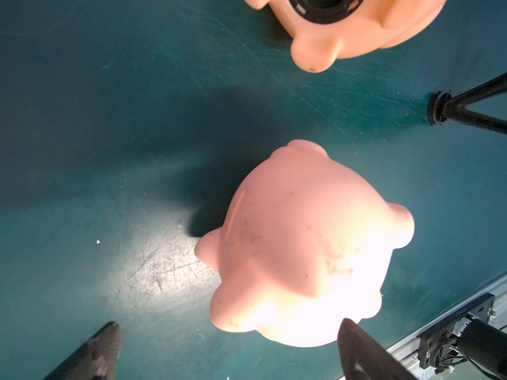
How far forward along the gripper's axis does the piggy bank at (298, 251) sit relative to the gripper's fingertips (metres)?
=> Roughly 0.017 m
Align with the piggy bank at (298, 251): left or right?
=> Right
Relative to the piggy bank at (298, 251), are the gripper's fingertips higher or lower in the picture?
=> Lower
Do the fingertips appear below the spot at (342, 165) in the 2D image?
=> Yes
